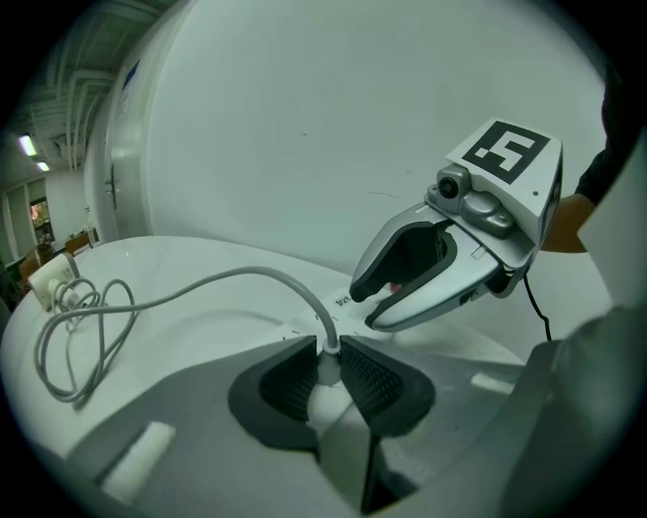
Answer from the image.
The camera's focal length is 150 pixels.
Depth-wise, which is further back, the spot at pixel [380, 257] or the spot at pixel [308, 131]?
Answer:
The spot at pixel [308, 131]
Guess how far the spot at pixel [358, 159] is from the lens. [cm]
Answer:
23.7cm
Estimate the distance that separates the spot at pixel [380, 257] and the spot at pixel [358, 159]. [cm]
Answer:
20.5cm
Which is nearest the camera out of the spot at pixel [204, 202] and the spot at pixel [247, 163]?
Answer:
The spot at pixel [247, 163]
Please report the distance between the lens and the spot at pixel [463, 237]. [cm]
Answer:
8.7cm
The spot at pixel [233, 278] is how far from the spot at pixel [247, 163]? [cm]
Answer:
24.2cm
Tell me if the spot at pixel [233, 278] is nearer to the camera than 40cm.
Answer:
Yes
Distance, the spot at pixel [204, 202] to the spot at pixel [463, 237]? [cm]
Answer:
50.8cm
